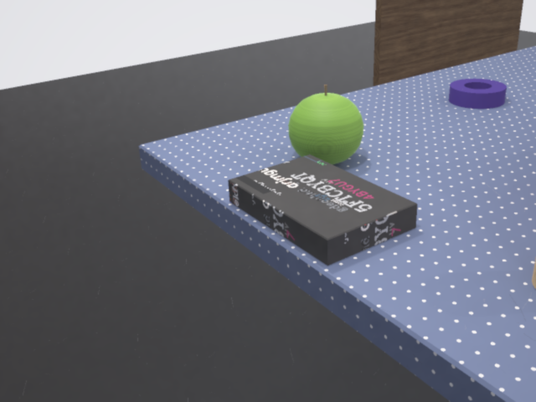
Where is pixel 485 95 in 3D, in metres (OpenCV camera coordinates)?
(0.252, -0.123, 0.718)

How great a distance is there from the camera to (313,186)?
1.642 feet

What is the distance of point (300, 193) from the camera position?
1.608 ft

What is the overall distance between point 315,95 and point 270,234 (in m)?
0.17

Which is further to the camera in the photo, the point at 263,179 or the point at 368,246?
the point at 263,179

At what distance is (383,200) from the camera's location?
472 mm

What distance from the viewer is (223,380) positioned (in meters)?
1.65

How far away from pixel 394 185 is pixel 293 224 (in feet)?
0.44

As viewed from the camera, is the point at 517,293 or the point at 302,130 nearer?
the point at 517,293

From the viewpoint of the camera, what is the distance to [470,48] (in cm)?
279.1

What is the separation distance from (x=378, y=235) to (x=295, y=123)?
0.16m

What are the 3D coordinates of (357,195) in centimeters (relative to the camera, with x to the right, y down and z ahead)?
(6.9, -0.4, 48.2)

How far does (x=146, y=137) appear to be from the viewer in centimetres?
339.5

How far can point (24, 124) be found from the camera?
3.70 m

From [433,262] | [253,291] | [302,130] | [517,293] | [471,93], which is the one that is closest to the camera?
[517,293]

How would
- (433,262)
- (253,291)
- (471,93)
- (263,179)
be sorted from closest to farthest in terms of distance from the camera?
(433,262) < (263,179) < (471,93) < (253,291)

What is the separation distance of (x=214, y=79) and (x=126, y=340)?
9.542 ft

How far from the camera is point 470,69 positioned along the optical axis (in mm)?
885

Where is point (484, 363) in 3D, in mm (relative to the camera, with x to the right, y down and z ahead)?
(118, 89, 336)

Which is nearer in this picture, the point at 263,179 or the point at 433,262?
the point at 433,262

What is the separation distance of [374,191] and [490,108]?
1.028 ft

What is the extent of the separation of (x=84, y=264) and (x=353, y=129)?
183.7cm

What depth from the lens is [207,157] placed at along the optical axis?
62.5 cm
